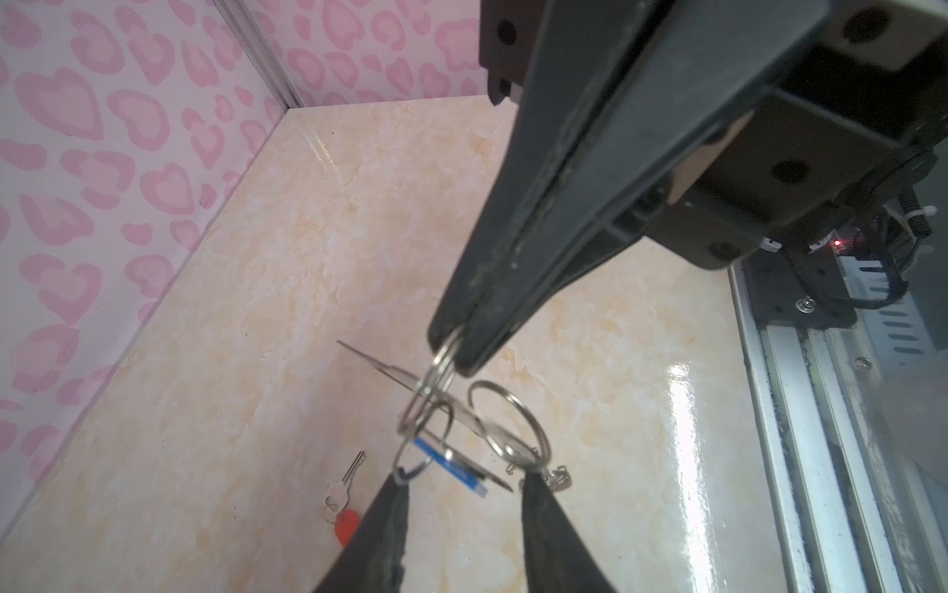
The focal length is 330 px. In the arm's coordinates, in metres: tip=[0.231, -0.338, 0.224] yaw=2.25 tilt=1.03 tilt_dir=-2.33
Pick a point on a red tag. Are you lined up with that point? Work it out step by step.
Red tag: pixel (347, 520)
Going straight down, the gripper lands at: (512, 506)
Gap right in the image ≈ -0.145 m
Gap up in the image ≈ -0.009 m
Image right, in the arm's axes = (cos(yaw), sin(yaw)) = (cos(2.25), sin(2.25)) = (-0.628, 0.778)
Image up, in the arm's axes = (-sin(yaw), cos(yaw)) = (-0.778, -0.628)
Move = gap right · image right + gap up · image up = -0.145 · (-0.628, 0.778) + (-0.009) · (-0.778, -0.628) = (0.098, -0.107) m
Goal = tip + move = (0.231, -0.338) + (0.098, -0.107) = (0.329, -0.445) m
Length of the move = √(0.098² + (-0.107)²) = 0.145 m
Lined up (within 0.02 m)? 0.145 ≥ 0.02, so no
